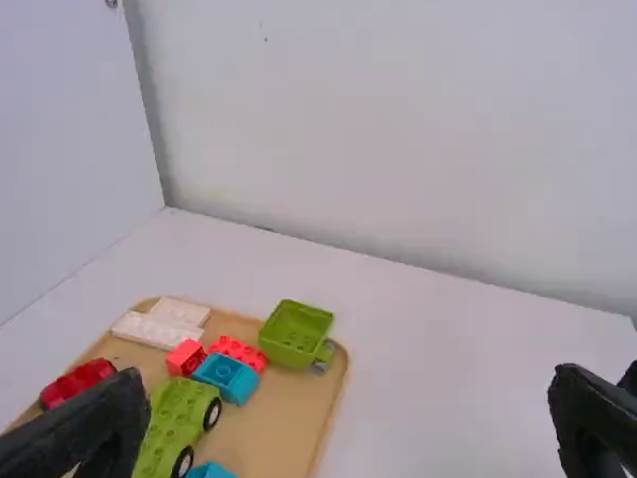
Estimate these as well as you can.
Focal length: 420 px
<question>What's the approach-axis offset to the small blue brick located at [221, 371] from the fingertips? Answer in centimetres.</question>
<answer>Approx. 24.1 cm.</answer>
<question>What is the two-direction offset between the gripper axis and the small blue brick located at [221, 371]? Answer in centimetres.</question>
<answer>The in-plane displacement from the gripper axis to the small blue brick located at [221, 371] amounts to 12.5 cm to the left and 22.7 cm down.</answer>
